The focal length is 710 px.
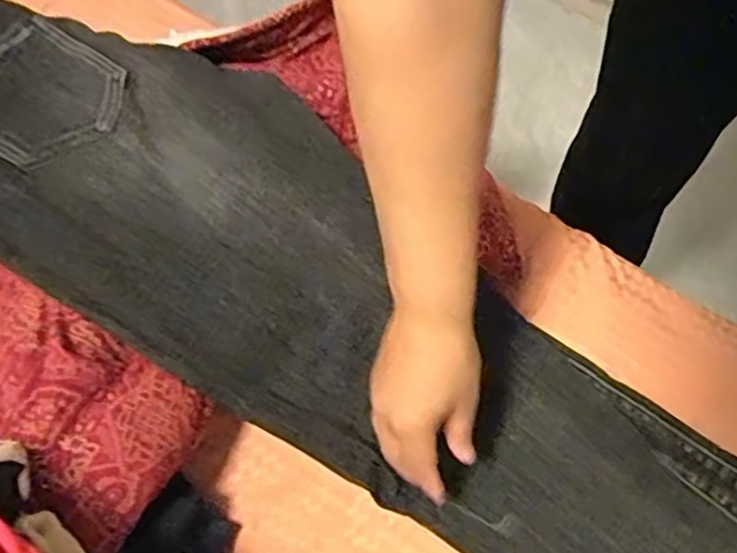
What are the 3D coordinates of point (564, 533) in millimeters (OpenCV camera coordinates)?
(149, 197, 513)

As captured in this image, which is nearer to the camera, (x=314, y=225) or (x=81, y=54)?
(x=314, y=225)

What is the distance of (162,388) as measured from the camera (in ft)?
1.743

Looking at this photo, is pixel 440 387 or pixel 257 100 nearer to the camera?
pixel 440 387

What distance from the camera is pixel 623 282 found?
23.06 inches

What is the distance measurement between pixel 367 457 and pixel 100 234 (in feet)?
0.852

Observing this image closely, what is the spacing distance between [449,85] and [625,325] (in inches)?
12.11

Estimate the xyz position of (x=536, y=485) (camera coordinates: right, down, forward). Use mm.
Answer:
(130, 163, 529)

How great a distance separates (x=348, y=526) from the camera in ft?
1.847

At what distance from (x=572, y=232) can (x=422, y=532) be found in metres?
0.284

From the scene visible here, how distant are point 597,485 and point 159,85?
0.487m

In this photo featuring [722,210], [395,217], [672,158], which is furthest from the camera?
[722,210]

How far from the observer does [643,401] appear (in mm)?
532

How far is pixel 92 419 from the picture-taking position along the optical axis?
20.08 inches

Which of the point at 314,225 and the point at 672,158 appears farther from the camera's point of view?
the point at 672,158

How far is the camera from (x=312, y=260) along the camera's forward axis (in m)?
0.587

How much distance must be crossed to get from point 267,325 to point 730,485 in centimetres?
37.4

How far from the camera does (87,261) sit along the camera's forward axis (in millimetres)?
581

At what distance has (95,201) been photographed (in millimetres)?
602

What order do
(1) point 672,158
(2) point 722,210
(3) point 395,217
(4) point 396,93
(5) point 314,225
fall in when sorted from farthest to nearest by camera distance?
1. (2) point 722,210
2. (1) point 672,158
3. (5) point 314,225
4. (3) point 395,217
5. (4) point 396,93

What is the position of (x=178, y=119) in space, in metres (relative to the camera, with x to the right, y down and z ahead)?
(-0.144, -0.121, 0.623)

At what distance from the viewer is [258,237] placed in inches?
23.10

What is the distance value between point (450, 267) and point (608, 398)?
0.694 ft
